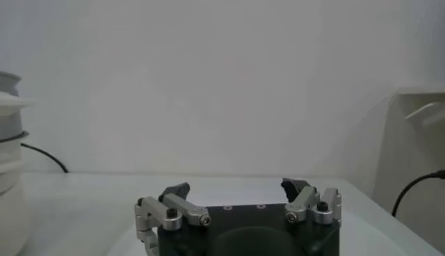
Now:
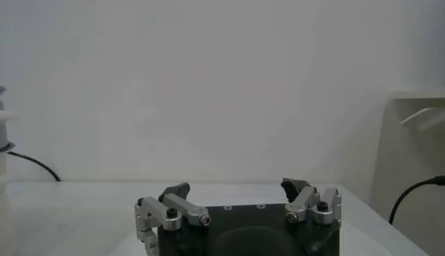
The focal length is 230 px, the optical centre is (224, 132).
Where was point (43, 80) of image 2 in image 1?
[52, 73]
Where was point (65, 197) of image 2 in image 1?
[73, 187]
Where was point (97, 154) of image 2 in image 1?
[104, 146]
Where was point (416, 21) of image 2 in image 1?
[423, 15]
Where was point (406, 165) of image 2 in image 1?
[410, 160]
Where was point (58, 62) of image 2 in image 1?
[67, 56]
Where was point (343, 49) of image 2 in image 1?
[349, 43]
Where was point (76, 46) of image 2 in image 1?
[85, 40]
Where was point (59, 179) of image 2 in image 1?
[67, 171]
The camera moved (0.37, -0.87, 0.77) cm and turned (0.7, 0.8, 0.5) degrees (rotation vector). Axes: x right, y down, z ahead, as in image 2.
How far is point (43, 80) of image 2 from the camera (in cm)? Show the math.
Same point in image 1: (52, 73)
Lens distortion: small
Without the rotation = (52, 73) rotated by (-0.7, -0.8, -0.5) degrees = (47, 77)
Shift in x = 47 − 43 = 4 px, too small to triangulate
Depth ≈ 55.7 cm
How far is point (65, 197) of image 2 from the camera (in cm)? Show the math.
Same point in image 1: (73, 187)
Lens distortion: small
Without the rotation = (73, 187) rotated by (-0.7, -0.8, -0.5) degrees = (68, 192)
Shift in y = 192 − 197 = -5 px, too small to triangulate
Depth ≈ 50.4 cm
